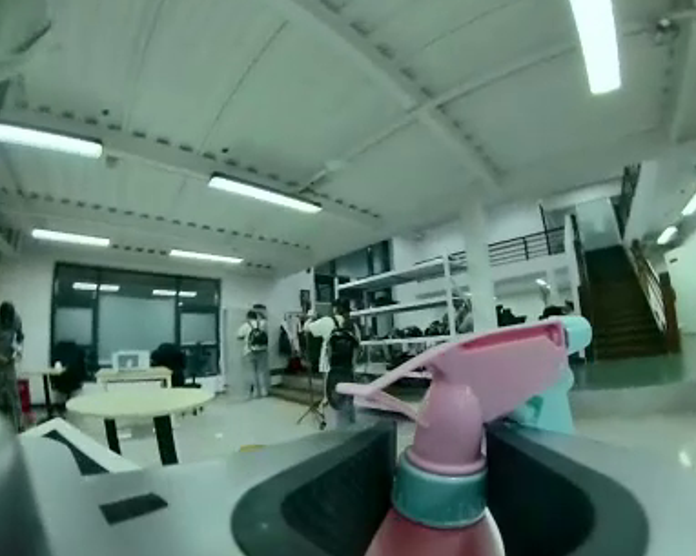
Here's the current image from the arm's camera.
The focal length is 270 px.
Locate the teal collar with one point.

(443,494)

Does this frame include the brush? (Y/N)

N

